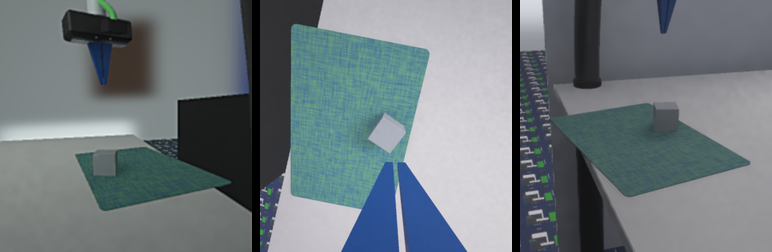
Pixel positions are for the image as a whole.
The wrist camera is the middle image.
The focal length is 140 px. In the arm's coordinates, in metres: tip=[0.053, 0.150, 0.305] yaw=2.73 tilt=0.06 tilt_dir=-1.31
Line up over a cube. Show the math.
Cube: pixel (387, 133)
Going straight down, the gripper lands at: (393, 114)
Error right in the picture ≈ -0.012 m
Error up in the picture ≈ -0.029 m
Picture right, in the arm's axes = (cos(yaw), sin(yaw)) = (cos(2.73), sin(2.73)) = (-0.916, 0.400)
Picture up, in the arm's axes = (-sin(yaw), cos(yaw)) = (-0.400, -0.916)
Move = error right × picture right + error up × picture up = -0.012 × (-0.916, 0.400) + (-0.029) × (-0.400, -0.916) = (0.023, 0.022) m
Target = tip + move = (0.053, 0.150) + (0.023, 0.022) = (0.076, 0.172) m
Length of the move = √(0.023² + 0.022²) = 0.032 m
Lined up before moving (within 0.02 m)? 0.032 ≥ 0.02, so no
